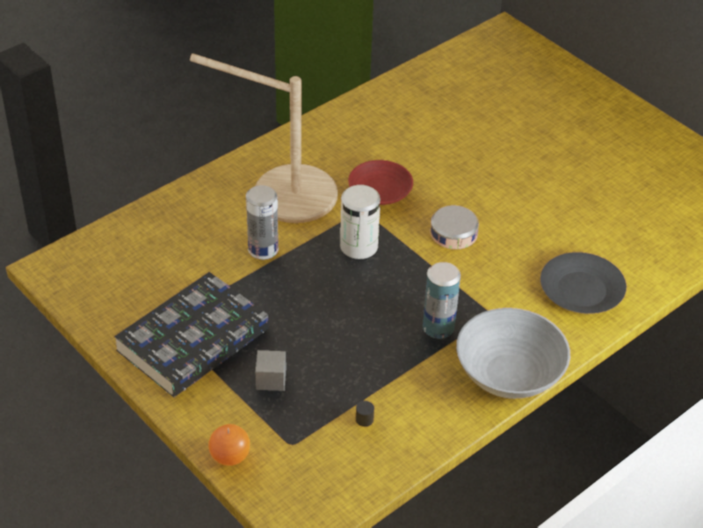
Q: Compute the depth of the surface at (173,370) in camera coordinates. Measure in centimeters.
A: 218
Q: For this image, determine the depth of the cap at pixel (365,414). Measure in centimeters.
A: 214
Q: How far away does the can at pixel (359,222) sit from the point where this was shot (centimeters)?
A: 236
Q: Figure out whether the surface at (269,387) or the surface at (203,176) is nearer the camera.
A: surface at (269,387)
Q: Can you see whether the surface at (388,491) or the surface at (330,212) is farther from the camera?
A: surface at (330,212)
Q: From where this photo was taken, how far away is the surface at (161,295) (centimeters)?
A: 235
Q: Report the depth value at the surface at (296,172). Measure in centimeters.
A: 249
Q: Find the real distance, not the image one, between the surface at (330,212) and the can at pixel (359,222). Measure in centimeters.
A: 16
